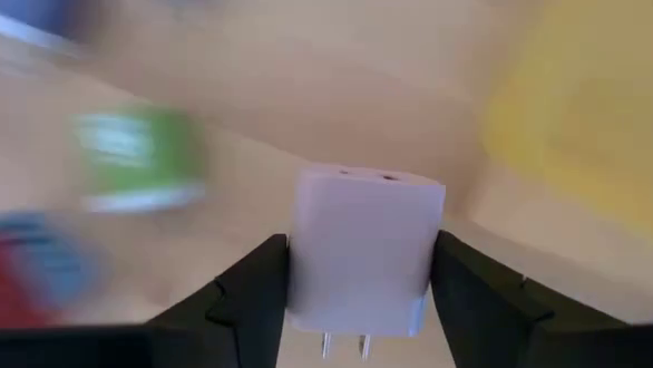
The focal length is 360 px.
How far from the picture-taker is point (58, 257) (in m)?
0.167

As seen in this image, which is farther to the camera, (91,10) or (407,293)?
(91,10)

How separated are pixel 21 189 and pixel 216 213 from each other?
96 millimetres

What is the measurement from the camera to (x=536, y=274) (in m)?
0.166

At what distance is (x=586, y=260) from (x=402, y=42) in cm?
13.1

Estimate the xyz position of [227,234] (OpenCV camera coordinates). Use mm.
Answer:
(-47, 24, 172)

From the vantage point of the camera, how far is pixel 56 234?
175 millimetres

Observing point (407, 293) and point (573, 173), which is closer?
point (407, 293)

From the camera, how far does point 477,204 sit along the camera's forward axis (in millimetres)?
163

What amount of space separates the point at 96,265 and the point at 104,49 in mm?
103

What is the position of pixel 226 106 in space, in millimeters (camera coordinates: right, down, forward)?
(-45, -35, 163)

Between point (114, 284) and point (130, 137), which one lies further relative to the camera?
point (114, 284)

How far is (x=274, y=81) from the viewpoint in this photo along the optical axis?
16.0 centimetres

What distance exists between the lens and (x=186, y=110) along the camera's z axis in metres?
0.165

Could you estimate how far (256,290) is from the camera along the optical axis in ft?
0.234

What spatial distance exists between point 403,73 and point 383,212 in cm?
8.8

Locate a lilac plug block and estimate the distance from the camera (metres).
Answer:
(363,262), 0.093 metres

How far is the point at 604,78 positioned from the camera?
153mm
